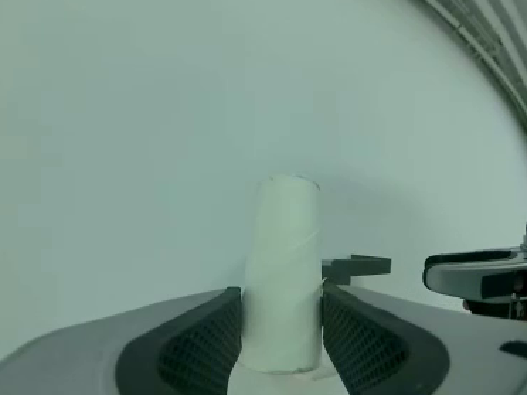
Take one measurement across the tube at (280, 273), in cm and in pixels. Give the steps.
Real size ≈ 3.9 cm
Edges: (245, 272), (321, 275)
Apparent size = sqrt((321 - 245)^2 + (275 - 272)^2) = 76 px
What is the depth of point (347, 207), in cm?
38.0
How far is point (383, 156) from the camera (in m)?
0.454
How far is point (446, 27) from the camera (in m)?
1.148
